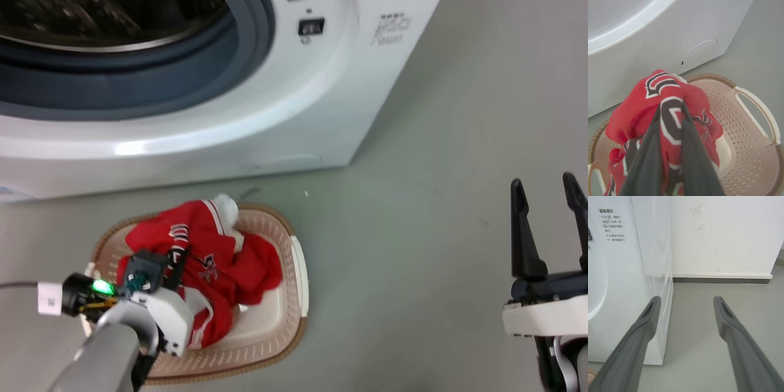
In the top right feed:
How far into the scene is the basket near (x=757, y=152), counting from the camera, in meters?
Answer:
I'd say 0.30 meters.
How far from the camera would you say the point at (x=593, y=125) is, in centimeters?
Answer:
38 centimeters.
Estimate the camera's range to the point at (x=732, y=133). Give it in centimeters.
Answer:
About 36 centimeters.
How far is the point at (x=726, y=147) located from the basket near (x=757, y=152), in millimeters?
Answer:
Roughly 84 millimeters.
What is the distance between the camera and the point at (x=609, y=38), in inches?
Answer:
8 inches.
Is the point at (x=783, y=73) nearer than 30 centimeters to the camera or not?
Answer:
No.
